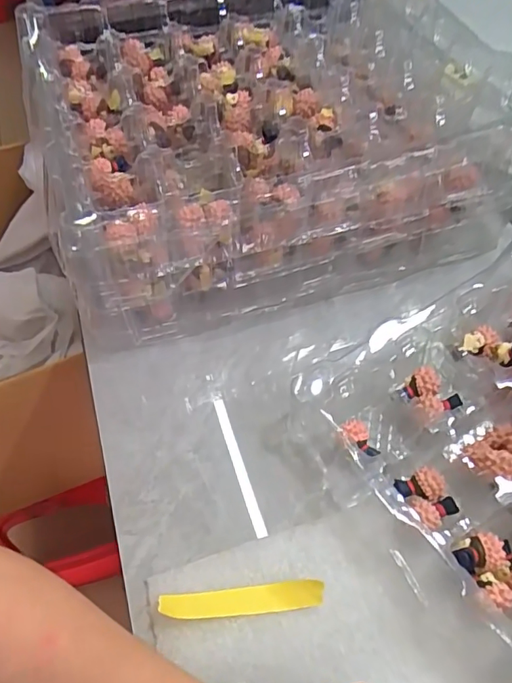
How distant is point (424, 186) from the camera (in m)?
0.406

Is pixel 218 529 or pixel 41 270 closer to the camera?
pixel 218 529

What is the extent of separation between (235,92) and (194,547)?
0.366 meters

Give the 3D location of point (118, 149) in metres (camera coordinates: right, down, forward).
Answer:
(-0.106, -0.145, 0.392)

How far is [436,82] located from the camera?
1.540 ft

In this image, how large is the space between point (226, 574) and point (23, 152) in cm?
56.5

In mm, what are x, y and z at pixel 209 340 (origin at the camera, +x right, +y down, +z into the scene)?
(-39, 1, 401)

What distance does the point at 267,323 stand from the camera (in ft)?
1.355

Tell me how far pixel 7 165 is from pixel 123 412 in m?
0.442

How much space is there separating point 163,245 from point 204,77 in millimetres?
184

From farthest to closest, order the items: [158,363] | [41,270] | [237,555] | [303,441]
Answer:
[41,270], [158,363], [303,441], [237,555]

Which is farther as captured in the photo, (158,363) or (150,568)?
(158,363)

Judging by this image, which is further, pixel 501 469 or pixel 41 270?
pixel 41 270

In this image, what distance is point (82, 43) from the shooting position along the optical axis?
0.472m

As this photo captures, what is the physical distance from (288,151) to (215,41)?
6.42 inches

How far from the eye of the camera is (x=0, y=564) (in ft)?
0.803

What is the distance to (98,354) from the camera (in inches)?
15.29

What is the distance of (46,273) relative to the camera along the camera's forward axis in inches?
27.03

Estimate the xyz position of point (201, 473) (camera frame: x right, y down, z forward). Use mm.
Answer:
(-37, 90, 327)

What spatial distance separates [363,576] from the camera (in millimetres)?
287

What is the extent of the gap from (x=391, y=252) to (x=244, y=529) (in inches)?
10.73

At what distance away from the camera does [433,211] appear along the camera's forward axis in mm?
420

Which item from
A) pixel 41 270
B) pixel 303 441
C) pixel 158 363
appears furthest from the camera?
pixel 41 270
